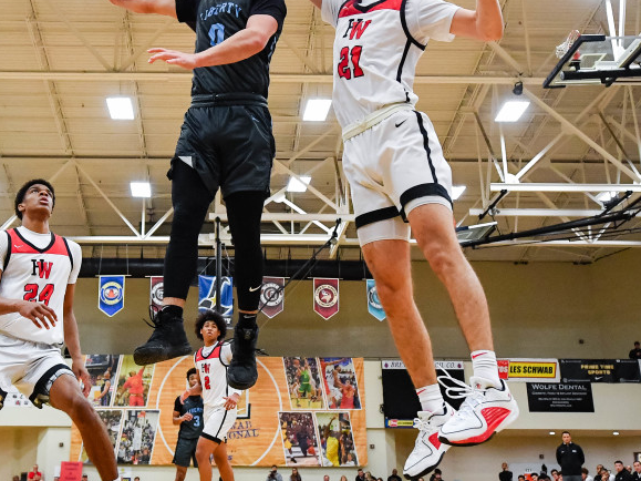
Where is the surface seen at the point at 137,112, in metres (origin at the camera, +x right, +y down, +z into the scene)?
(-4.00, -2.80, 18.01)

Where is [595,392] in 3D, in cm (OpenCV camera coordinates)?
(774, 430, 2533)

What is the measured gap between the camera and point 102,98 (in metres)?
17.5

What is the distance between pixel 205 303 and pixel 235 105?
17.3 metres

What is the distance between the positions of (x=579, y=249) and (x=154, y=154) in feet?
50.0

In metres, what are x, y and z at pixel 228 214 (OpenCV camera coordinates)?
(-0.42, -0.12, 3.80)

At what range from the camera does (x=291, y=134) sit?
19340 millimetres

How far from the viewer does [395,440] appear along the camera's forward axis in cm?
2554

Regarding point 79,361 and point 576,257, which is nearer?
point 79,361

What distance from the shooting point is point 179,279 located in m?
3.75

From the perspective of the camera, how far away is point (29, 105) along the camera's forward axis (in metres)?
17.8

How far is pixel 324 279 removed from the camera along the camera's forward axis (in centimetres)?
2142

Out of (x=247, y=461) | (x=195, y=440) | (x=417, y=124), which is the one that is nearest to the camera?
(x=417, y=124)

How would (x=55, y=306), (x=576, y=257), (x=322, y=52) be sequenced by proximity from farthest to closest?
1. (x=576, y=257)
2. (x=322, y=52)
3. (x=55, y=306)

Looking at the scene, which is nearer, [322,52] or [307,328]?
[322,52]

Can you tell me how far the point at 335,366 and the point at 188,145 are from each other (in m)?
21.4

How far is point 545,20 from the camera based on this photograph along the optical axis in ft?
51.2

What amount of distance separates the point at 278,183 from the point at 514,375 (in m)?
8.95

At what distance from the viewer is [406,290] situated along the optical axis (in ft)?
11.3

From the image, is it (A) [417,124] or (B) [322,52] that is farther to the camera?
(B) [322,52]

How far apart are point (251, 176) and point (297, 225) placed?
23767mm

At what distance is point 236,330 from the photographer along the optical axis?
160 inches

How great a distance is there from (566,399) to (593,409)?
81 cm
